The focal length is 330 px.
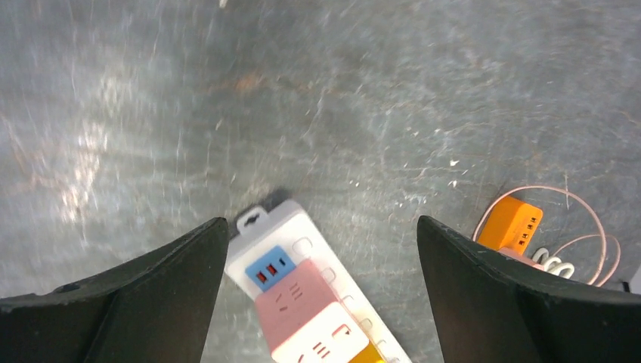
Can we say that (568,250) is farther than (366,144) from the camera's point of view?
Yes

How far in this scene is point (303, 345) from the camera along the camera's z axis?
0.228 m

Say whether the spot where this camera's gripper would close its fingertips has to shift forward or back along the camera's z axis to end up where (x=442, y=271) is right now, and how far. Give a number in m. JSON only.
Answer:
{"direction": "back", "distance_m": 0.032}

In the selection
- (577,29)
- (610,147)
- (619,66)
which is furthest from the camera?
(610,147)

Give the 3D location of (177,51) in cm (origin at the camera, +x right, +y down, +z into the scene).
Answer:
(-10.1, -8.9, 22.0)

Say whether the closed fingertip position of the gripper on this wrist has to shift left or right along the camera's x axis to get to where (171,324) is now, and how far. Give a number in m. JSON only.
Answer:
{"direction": "left", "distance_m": 0.042}

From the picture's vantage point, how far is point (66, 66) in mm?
200

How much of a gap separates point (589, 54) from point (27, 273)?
58.9cm

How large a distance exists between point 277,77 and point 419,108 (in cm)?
14.2

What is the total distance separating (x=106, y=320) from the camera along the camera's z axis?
0.065 meters

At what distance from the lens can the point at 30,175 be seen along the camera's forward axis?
0.209 metres

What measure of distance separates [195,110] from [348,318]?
0.186 metres

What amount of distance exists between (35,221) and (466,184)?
0.389 metres

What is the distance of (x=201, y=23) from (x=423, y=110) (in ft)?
0.678

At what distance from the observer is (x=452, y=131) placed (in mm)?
340

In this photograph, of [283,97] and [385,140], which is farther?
[385,140]

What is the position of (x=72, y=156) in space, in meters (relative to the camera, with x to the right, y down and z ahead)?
(-0.168, -0.017, 0.215)

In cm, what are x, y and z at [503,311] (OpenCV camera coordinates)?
(4.2, 3.1, 7.7)

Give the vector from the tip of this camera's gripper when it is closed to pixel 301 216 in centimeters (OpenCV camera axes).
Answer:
(-1.8, 0.9, 11.4)

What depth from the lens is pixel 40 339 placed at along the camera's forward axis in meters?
0.052

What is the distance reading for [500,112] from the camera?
359mm

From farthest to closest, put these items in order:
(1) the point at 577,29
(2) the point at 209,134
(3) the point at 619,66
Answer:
1. (3) the point at 619,66
2. (1) the point at 577,29
3. (2) the point at 209,134

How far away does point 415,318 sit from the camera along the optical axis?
41.0 cm

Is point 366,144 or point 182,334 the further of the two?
point 366,144

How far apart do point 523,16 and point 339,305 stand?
0.336m

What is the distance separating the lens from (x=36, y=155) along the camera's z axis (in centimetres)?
20.7

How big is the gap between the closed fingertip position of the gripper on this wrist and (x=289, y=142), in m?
0.136
